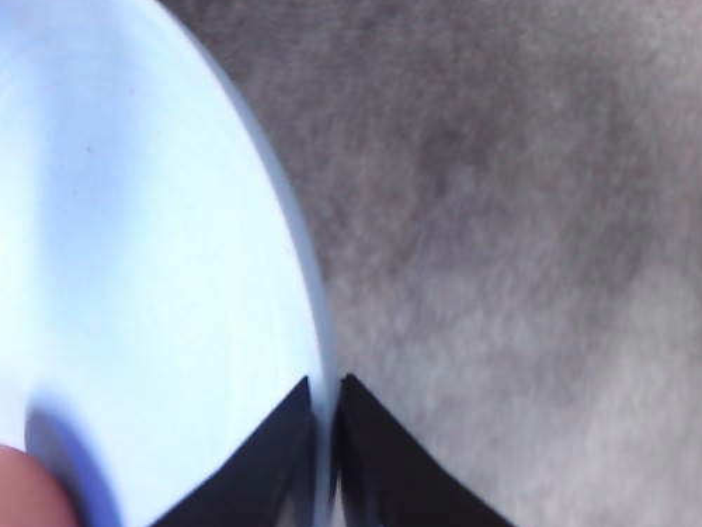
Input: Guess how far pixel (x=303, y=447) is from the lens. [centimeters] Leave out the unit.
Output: 9.4
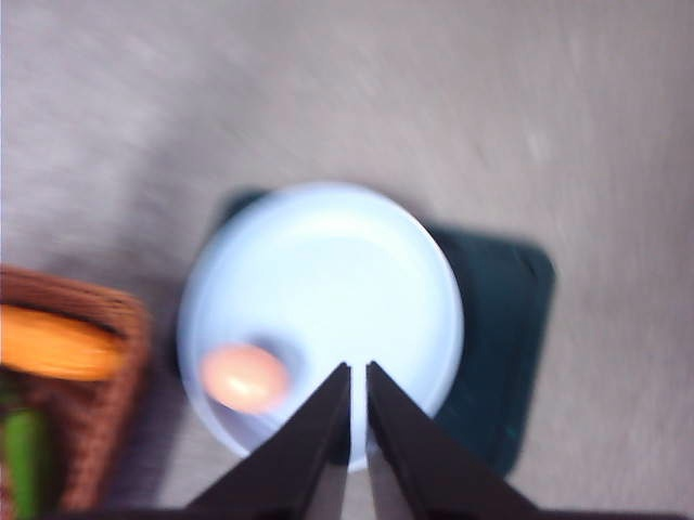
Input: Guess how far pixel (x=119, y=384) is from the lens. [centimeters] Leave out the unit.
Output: 32.8
